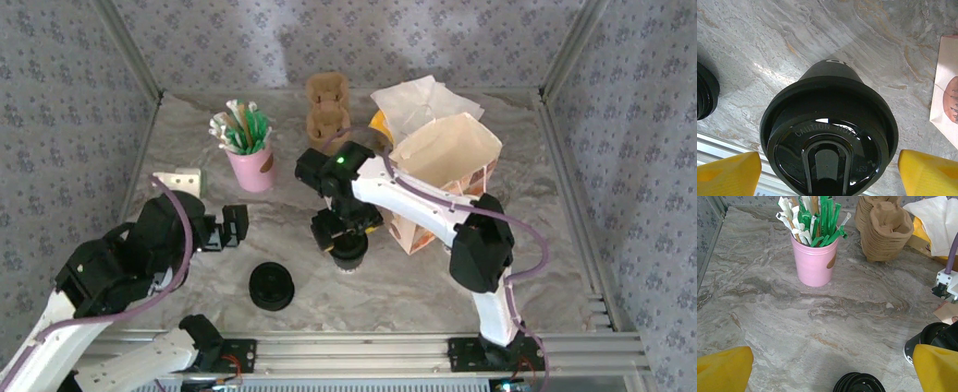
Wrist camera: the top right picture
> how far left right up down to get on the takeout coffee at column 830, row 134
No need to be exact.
Roughly 0 millimeters right and 20 millimeters up.
